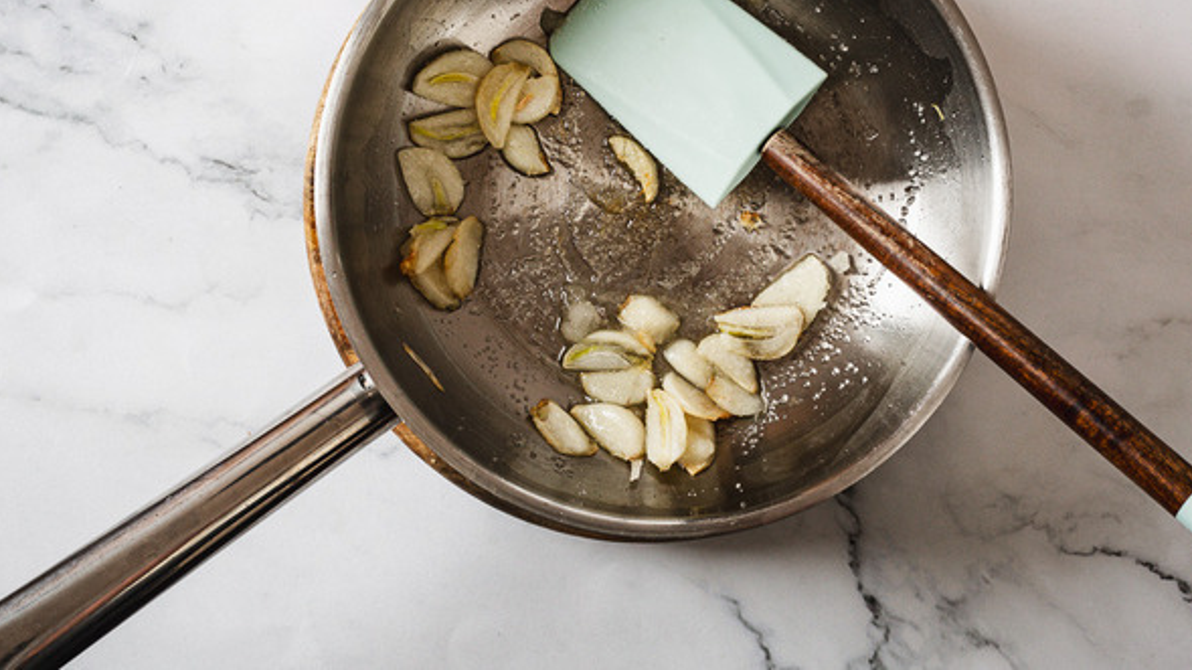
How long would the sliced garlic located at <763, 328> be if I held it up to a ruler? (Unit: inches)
1.3 inches
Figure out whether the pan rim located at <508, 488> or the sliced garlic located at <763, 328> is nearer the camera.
the pan rim
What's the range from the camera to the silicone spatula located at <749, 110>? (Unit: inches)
16.9 inches
